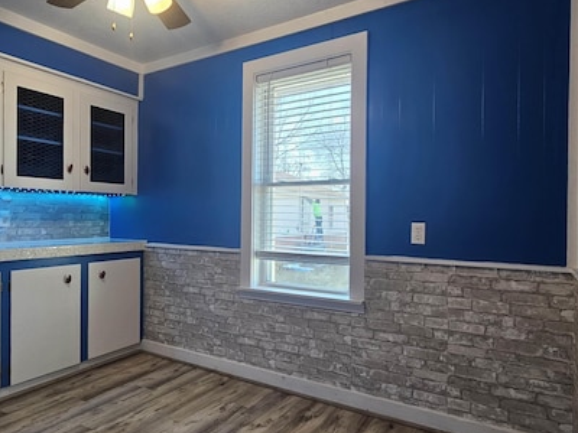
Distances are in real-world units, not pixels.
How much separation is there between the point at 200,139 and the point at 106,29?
1058 millimetres

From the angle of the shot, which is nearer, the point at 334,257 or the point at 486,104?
the point at 486,104

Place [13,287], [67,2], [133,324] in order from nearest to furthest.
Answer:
[67,2] < [13,287] < [133,324]

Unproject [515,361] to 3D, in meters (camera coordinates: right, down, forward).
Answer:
(1.16, 0.76, 2.20)

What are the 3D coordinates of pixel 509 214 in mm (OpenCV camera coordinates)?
(1158, -9, 2252)

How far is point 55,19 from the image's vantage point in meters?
2.89

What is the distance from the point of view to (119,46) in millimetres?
3371

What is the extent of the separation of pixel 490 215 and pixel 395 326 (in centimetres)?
83

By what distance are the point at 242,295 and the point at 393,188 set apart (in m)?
1.37

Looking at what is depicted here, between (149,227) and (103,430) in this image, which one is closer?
(103,430)

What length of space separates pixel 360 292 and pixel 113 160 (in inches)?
93.7

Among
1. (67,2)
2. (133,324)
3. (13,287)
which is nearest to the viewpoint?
(67,2)

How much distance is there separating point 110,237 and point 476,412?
10.8 feet

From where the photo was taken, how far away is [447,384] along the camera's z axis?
2.36 meters

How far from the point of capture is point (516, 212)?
2.23 metres

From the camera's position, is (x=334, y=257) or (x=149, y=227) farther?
(x=149, y=227)

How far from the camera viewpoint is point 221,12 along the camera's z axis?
2.79 metres

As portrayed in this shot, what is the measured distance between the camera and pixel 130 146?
366cm

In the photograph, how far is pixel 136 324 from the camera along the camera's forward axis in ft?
11.5

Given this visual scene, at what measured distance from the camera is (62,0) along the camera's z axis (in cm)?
205

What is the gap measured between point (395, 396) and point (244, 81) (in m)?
2.40

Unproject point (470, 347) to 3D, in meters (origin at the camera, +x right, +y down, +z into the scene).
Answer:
(0.99, 0.72, 2.31)

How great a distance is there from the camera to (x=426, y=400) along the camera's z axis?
2420mm
